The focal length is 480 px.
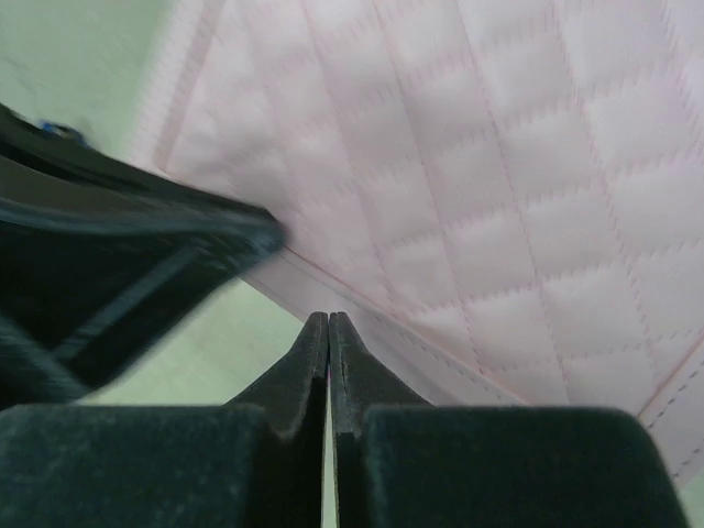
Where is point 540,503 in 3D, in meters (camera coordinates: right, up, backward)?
(0.012, -0.015, -0.030)

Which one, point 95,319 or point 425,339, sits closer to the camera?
point 95,319

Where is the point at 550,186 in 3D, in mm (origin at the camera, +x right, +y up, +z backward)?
(57, 22, -140)

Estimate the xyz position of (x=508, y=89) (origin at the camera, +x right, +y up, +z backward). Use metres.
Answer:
(0.046, 0.051, -0.141)

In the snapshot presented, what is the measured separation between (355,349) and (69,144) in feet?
0.30

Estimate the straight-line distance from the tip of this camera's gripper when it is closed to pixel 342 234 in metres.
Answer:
0.03

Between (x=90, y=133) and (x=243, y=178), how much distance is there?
0.767 feet

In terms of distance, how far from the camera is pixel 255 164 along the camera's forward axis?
17.5 cm

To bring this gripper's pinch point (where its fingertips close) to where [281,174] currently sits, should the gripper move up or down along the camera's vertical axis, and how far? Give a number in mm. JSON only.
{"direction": "up", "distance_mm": 50}

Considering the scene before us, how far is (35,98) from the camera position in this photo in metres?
0.36

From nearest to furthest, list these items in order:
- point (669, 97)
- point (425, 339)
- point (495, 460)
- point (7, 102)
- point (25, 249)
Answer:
1. point (495, 460)
2. point (25, 249)
3. point (669, 97)
4. point (425, 339)
5. point (7, 102)

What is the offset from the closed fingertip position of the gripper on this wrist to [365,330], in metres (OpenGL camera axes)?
(0.012, -0.005, -0.016)

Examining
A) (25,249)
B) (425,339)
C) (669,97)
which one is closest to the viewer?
(25,249)

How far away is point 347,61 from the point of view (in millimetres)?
158

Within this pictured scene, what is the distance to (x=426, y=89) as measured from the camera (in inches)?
5.90

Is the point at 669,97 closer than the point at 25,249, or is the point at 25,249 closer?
the point at 25,249

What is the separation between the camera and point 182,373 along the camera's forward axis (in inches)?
13.29

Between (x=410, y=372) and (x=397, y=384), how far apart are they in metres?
0.07

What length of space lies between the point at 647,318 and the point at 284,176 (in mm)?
122

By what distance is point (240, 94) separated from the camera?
174mm

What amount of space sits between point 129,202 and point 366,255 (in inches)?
3.02

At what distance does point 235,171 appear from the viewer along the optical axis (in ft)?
0.58

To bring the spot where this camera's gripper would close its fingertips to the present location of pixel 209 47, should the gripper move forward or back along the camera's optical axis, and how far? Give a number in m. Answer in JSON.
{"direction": "forward", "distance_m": 0.027}

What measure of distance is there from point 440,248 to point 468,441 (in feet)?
0.41

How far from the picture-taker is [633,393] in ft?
0.45

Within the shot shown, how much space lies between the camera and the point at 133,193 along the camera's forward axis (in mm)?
124
